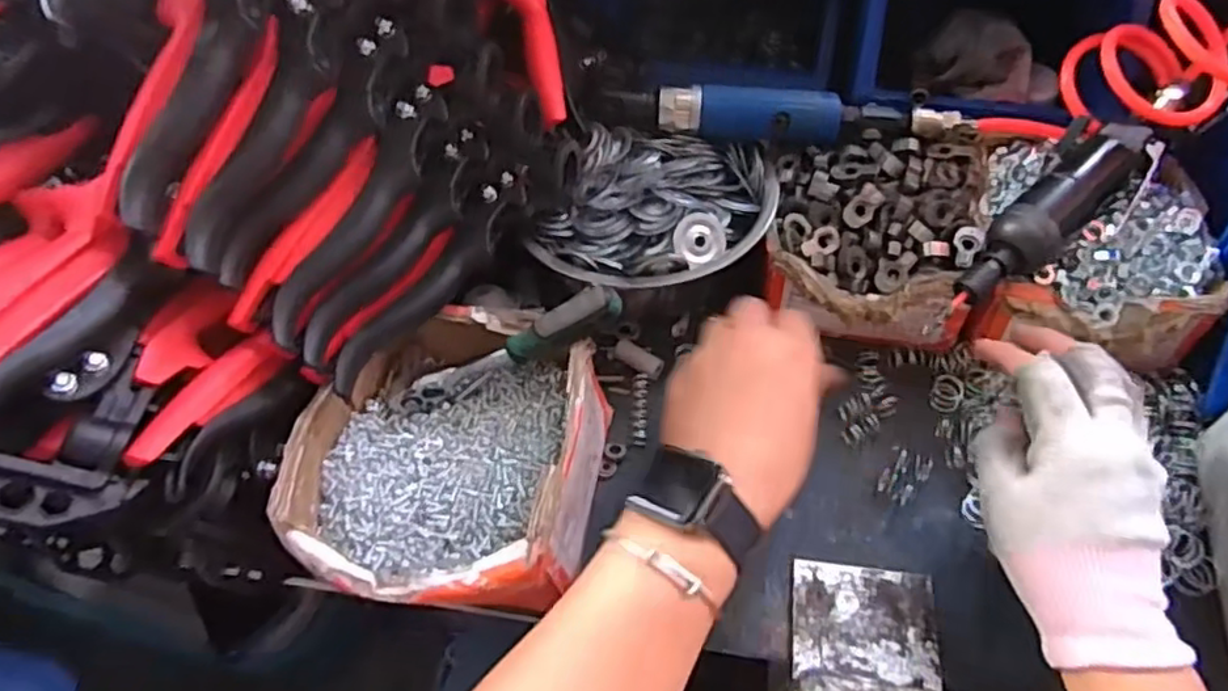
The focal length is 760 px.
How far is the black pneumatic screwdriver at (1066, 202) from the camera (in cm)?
47.0
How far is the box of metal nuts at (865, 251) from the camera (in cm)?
52.3
